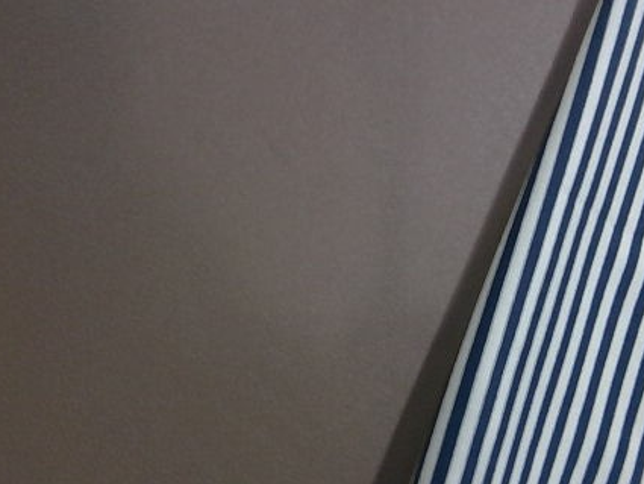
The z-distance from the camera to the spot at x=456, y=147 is 0.17m.
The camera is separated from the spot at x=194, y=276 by 0.16m.
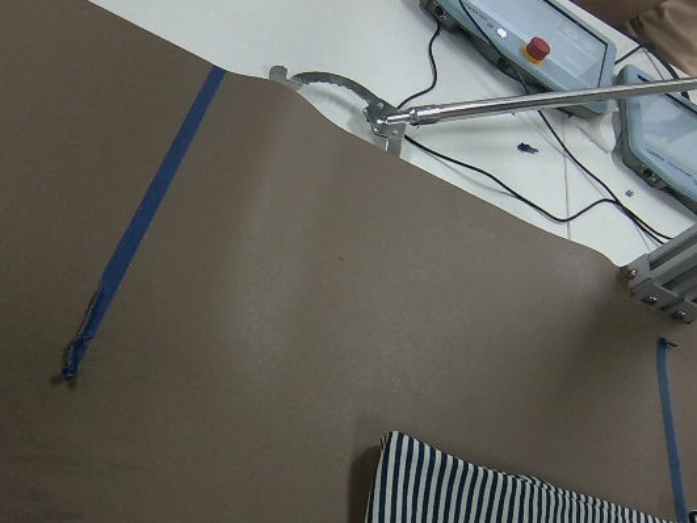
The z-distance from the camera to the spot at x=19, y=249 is 0.31m.
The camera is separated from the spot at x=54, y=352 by 0.29m.
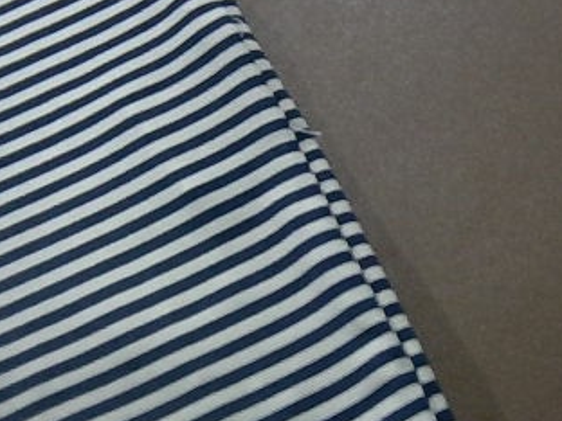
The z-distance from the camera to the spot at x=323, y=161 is 0.20m.
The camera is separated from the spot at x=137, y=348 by 0.20m.
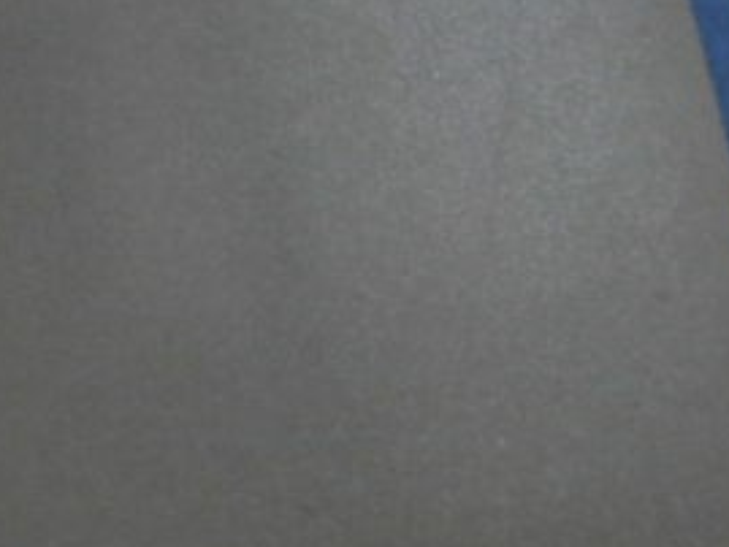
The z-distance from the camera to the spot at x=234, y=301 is 0.19m.
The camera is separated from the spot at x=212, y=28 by 0.20m.
